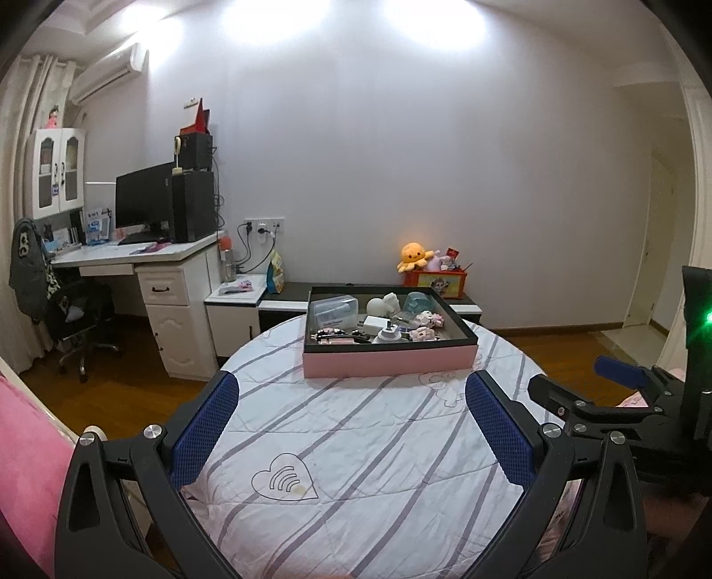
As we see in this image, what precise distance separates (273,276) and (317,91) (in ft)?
3.603

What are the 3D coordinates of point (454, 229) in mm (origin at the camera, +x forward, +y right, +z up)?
(1572, 643, 391)

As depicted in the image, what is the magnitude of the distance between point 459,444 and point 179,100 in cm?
209.4

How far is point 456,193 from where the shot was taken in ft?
4.885

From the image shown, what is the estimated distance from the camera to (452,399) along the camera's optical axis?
14.05 inches

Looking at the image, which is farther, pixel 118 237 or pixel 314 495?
pixel 118 237

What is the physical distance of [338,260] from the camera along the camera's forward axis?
1632 mm

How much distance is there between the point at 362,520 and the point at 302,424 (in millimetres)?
147

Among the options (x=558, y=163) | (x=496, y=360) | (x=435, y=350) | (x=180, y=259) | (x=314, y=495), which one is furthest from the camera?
(x=558, y=163)

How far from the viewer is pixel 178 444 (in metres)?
0.061

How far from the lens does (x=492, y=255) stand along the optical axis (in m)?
1.636

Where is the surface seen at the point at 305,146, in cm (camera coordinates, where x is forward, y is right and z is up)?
(137.4, -24.8, 82.5)

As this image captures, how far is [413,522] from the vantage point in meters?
0.187

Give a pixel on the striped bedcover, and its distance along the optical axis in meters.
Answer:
(356, 445), 0.283 meters

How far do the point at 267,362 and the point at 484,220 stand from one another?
5.257ft

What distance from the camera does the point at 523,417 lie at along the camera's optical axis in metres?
0.072

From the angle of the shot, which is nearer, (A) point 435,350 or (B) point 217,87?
(A) point 435,350

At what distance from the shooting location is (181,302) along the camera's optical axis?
1126mm
